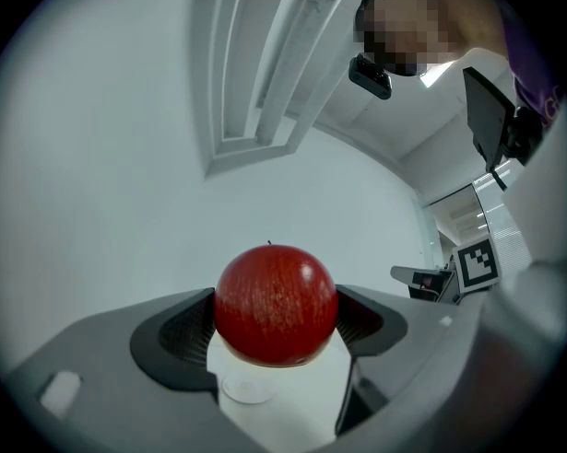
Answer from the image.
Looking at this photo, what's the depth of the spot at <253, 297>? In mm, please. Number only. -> 55
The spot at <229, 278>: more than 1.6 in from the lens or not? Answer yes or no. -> Yes.
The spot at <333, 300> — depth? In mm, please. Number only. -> 64
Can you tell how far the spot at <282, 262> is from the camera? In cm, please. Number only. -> 6.1
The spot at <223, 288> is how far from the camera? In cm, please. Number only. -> 6.2
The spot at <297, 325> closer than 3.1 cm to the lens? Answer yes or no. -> No.
